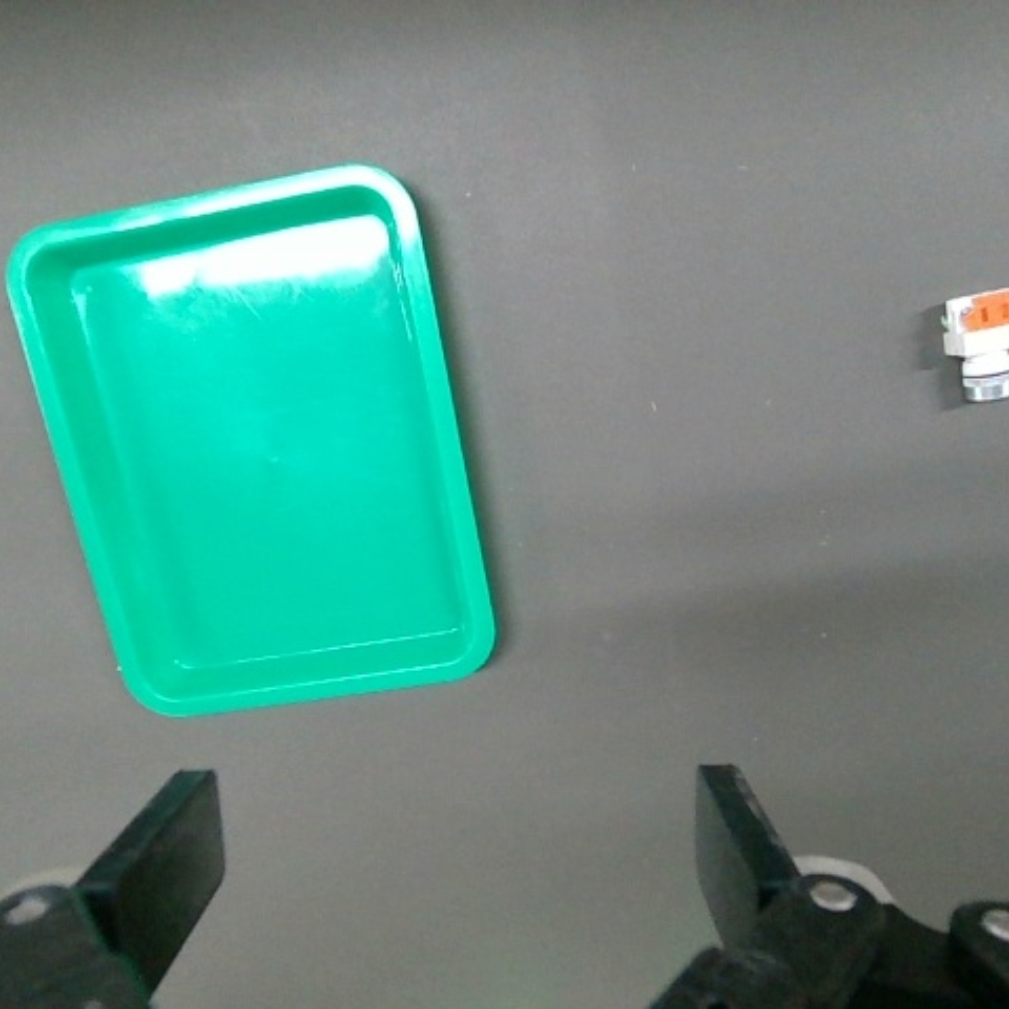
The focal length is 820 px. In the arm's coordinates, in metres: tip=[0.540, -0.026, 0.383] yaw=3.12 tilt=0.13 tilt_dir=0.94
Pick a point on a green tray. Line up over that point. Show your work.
Green tray: pixel (255, 444)
Spot straight below the gripper: (541, 493)
Gap right in the image ≈ -0.192 m
Gap up in the image ≈ 0.036 m
Image right, in the arm's axes = (cos(yaw), sin(yaw)) = (cos(3.12), sin(3.12)) = (-1.000, 0.022)
Image up, in the arm's axes = (-sin(yaw), cos(yaw)) = (-0.022, -1.000)
Move = gap right · image right + gap up · image up = -0.192 · (-1.000, 0.022) + 0.036 · (-0.022, -1.000) = (0.191, -0.040) m
New position = tip + move = (0.540, -0.026) + (0.191, -0.040) = (0.731, -0.066) m
Distance to move = √(0.191² + (-0.040)²) = 0.195 m
Lined up already (within 0.02 m)? 0.195 ≥ 0.02, so no
